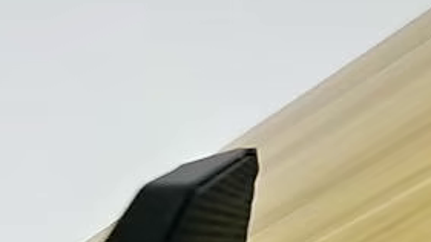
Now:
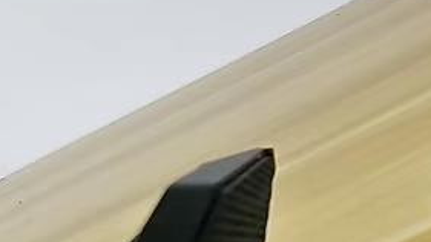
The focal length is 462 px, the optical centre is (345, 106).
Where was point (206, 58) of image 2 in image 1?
[345, 44]
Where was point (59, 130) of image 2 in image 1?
[220, 125]
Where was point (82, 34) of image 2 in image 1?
[232, 33]
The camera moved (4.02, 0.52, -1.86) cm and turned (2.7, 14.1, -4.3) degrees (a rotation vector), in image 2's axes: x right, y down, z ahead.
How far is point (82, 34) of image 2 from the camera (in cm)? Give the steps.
Same point in image 1: (232, 33)
Lens distortion: small
With the camera's turn undone = (232, 33) rotated by (-2.7, -14.1, 4.3) degrees = (108, 36)
Parallax in x = 108 - 82 = 26 px
Pixels from centre = 108 - 345 = -237 px
Depth = (focal length * move right - pixels from centre * move ahead) / parallax = (462 * 4.02 - (-237) * (-1.86)) / 26 = (1857.24 - 440.82) / 26 = 1416.42 / 26 = 54.5 cm
